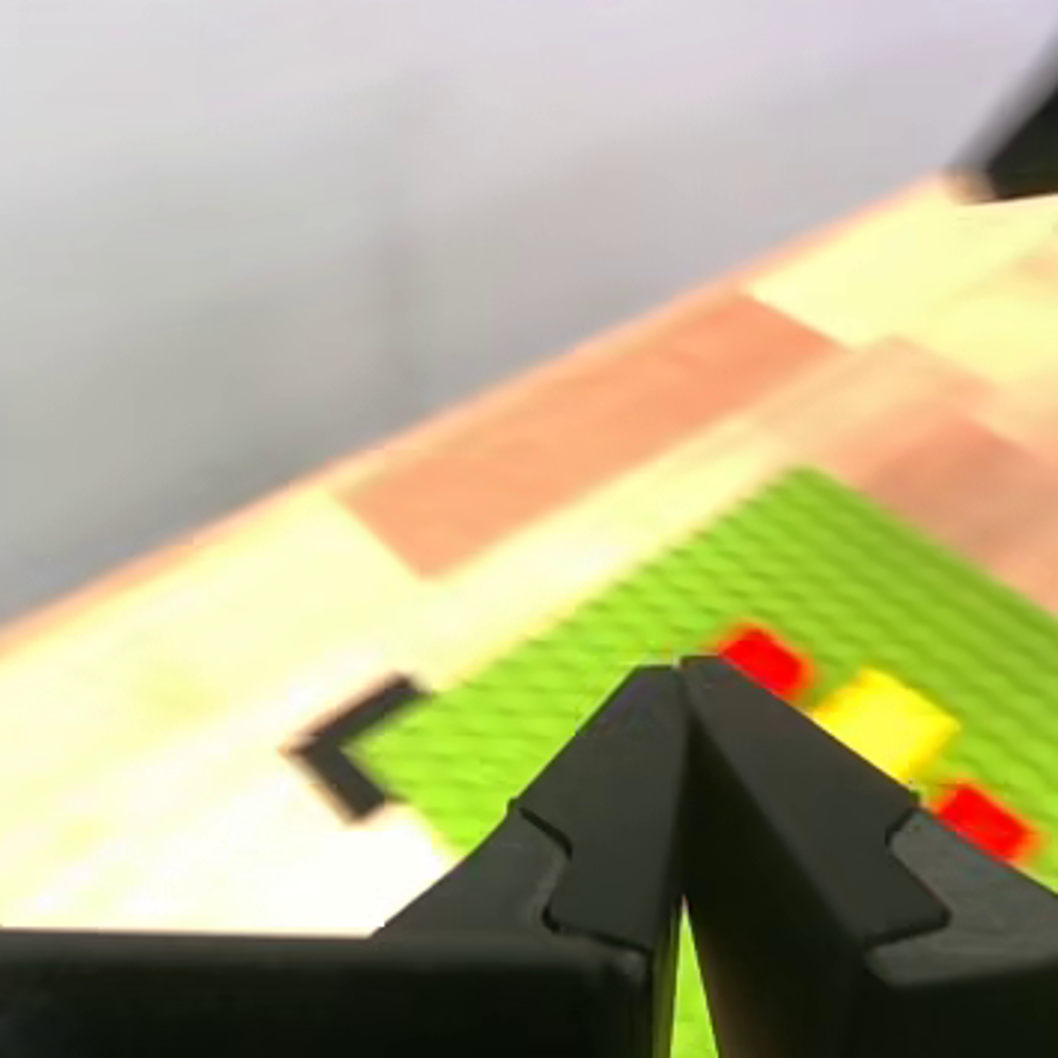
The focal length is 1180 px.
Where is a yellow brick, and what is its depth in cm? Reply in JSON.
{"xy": [877, 713], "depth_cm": 42.4}
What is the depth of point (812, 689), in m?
0.450
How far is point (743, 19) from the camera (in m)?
1.339
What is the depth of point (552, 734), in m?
0.434
